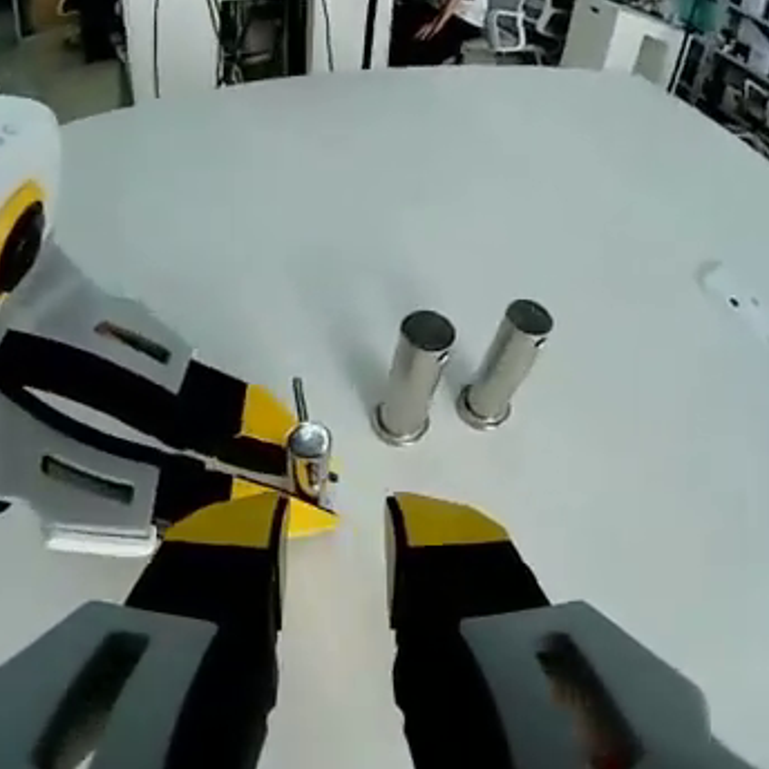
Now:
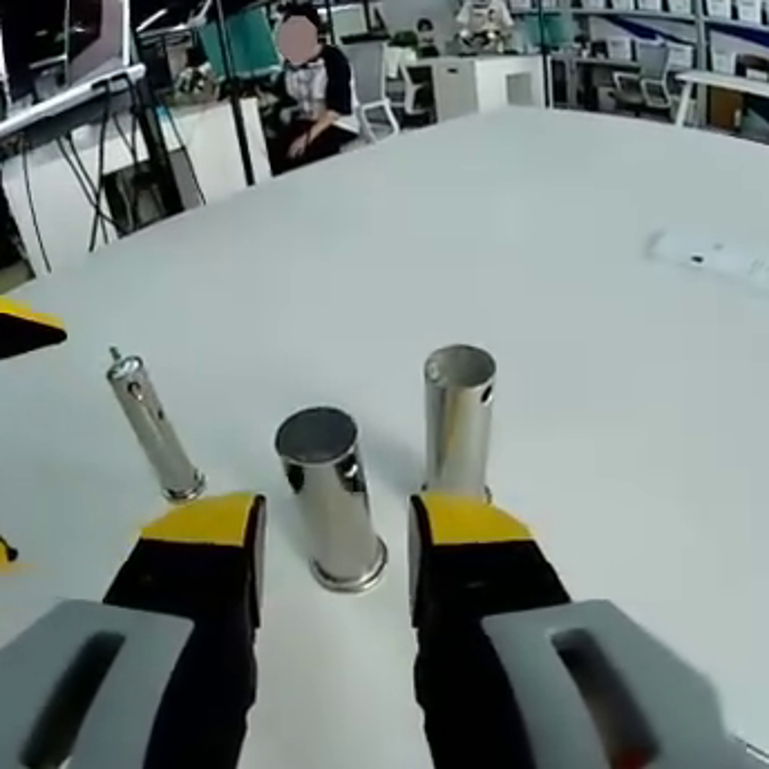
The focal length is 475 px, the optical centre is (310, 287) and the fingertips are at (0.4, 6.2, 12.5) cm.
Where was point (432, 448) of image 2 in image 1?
[487, 362]
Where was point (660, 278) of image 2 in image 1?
[697, 308]
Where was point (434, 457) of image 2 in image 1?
[486, 368]
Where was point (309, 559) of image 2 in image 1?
[373, 408]
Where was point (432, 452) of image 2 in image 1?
[486, 365]
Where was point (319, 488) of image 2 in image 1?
[418, 368]
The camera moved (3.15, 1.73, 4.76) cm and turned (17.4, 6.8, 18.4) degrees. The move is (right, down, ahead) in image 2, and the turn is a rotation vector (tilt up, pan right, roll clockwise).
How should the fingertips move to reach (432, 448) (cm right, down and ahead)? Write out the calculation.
In image 1: (487, 362)
Lens distortion: too large to triangulate
Depth ≈ 13.1 cm
Right of the camera ≈ 3.6 cm
Down from the camera ≈ 4.7 cm
From the fingertips = (right, down, depth) - fingertips = (3.6, 4.7, 13.1) - (0.4, 6.2, 12.5) = (3.2, -1.5, 0.6) cm
Is that point where the fingertips would close? maybe
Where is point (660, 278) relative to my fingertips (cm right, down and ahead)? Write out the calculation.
In image 1: (697, 308)
Lens distortion: too large to triangulate
Depth ≈ 24.4 cm
Right of the camera ≈ 22.4 cm
Down from the camera ≈ -0.6 cm
From the fingertips = (right, down, depth) - fingertips = (22.4, -0.6, 24.4) - (0.4, 6.2, 12.5) = (22.0, -6.8, 11.9) cm
Is that point where the fingertips would close? no
